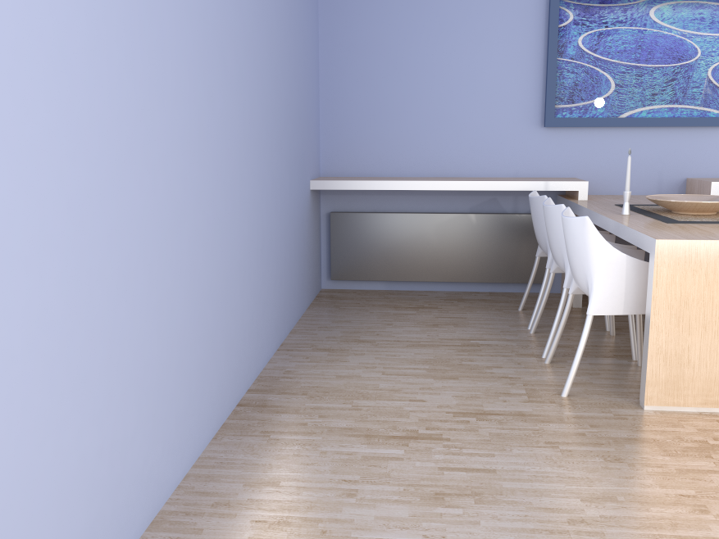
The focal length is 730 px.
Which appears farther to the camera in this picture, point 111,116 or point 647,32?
point 647,32

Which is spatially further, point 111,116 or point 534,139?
point 534,139

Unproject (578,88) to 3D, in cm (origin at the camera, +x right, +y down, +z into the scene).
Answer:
(150, -124, 499)

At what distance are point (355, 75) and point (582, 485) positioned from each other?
11.8 feet

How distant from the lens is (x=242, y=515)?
7.18 ft

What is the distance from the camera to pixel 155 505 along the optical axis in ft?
7.15

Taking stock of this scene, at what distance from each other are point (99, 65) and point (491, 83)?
377 cm

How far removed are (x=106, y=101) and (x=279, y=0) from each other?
7.39 feet

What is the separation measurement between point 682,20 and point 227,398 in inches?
156

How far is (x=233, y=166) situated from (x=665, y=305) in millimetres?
1846

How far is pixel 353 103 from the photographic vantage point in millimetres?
5220

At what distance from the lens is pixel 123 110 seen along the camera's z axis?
1911mm

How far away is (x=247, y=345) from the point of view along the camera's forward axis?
10.7 feet

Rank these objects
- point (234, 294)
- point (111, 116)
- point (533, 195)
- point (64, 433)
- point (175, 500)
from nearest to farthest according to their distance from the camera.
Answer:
point (64, 433)
point (111, 116)
point (175, 500)
point (234, 294)
point (533, 195)

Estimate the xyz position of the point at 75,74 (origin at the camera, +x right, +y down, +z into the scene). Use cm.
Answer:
(-65, -44, 165)

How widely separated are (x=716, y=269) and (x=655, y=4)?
8.81ft

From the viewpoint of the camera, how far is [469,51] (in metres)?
5.08

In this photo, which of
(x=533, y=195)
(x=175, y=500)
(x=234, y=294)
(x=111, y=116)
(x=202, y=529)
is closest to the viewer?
(x=111, y=116)

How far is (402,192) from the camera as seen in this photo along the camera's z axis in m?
5.30

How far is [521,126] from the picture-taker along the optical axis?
16.8 feet

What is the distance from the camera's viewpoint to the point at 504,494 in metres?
2.32

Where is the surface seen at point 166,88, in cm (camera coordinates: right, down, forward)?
(-59, -56, 222)

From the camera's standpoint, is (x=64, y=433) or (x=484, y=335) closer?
(x=64, y=433)
